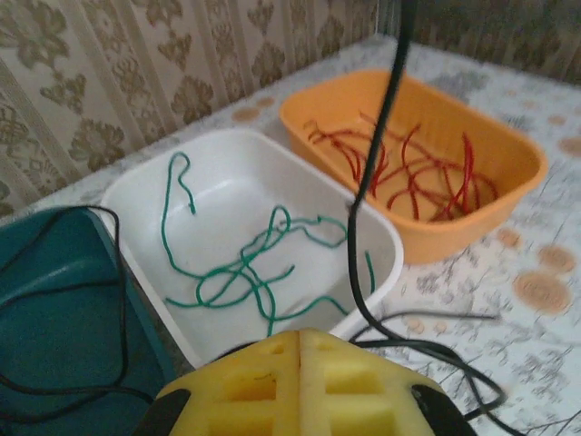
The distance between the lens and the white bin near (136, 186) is 33 centimetres.
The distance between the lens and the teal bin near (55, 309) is 30 centimetres.
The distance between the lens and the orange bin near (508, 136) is 32 centimetres.
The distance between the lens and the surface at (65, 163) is 43 centimetres.
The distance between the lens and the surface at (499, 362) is 24 centimetres.
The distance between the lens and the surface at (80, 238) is 31 centimetres.
